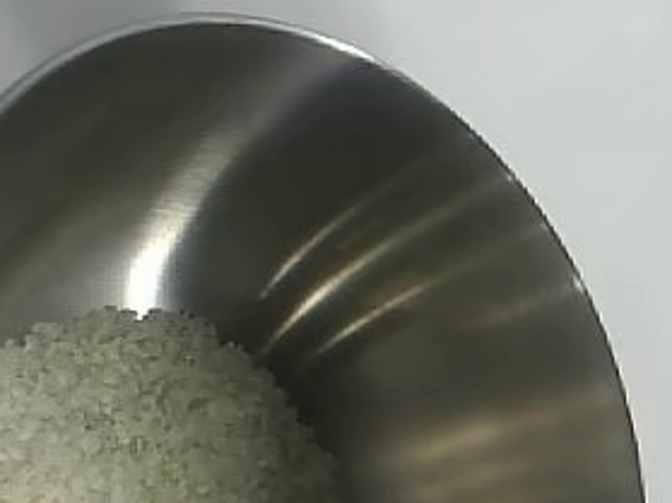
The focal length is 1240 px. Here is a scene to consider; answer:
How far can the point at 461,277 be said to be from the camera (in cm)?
37.3

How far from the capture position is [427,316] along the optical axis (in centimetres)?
38.0

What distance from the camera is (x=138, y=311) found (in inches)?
15.07

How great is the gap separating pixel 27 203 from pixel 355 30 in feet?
0.707

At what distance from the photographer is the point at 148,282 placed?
38.2 cm

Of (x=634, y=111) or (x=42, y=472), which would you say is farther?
(x=634, y=111)

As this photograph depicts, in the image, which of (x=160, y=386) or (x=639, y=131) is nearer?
(x=160, y=386)

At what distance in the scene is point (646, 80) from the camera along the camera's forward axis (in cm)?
64.7

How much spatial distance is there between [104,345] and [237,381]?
4.4cm

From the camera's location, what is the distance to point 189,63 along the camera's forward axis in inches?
12.94

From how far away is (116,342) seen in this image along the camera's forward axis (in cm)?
37.5

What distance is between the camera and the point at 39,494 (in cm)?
34.3

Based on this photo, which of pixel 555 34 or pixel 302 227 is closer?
pixel 302 227

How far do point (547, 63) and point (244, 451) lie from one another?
11.32 inches

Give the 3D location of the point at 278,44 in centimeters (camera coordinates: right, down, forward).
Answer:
(-1.5, -5.4, 33.2)

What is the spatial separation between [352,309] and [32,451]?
0.339 ft

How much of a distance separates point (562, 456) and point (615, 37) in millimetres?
337

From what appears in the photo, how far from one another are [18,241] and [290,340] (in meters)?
0.097

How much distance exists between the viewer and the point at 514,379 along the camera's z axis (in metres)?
0.371

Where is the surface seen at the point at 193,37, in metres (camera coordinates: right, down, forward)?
(-0.035, -0.054, 0.320)

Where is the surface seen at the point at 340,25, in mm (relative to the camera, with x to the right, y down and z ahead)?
(2, -91, 505)
